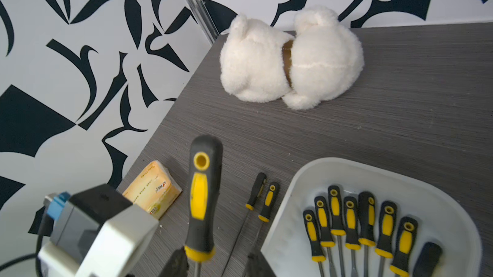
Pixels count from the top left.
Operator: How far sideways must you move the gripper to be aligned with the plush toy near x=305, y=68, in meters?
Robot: Right 0.130 m
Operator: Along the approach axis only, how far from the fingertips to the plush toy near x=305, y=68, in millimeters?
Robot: Approx. 272 mm
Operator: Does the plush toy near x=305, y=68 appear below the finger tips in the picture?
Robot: No
